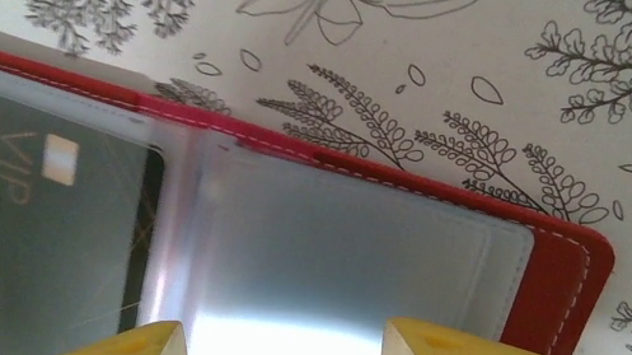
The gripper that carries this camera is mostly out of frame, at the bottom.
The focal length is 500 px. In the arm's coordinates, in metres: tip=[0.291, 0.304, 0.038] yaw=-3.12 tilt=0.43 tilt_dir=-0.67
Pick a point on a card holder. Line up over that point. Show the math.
Card holder: at (555, 280)
Going straight down, the gripper lands at: (312, 296)
Error right in the picture ~ 0.048 m
Error up in the picture ~ 0.009 m
Picture right, in the arm's axes = (cos(yaw), sin(yaw)) = (cos(-3.12), sin(-3.12)) = (-1.000, -0.022)
Picture up, in the arm's axes = (-sin(yaw), cos(yaw)) = (0.022, -1.000)
Move = error right * picture right + error up * picture up = 0.048 * (-1.000, -0.022) + 0.009 * (0.022, -1.000) = (-0.048, -0.010) m
Goal = tip + move = (0.291, 0.304) + (-0.048, -0.010) = (0.243, 0.294) m
Length of the move = sqrt((-0.048)**2 + (-0.010)**2) = 0.049 m
Lined up already (within 0.02 m)? 0.049 >= 0.02, so no
